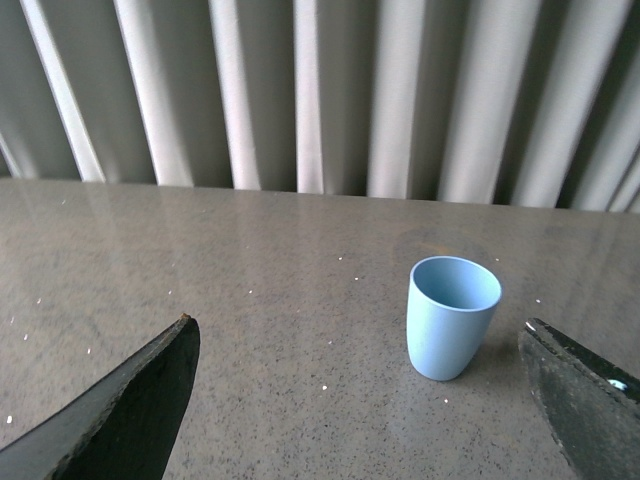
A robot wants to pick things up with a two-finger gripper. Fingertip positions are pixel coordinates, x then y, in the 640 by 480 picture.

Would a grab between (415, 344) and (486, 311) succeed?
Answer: No

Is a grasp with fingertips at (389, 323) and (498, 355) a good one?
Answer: No

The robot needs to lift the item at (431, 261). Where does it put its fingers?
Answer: [[400, 294], [501, 319]]

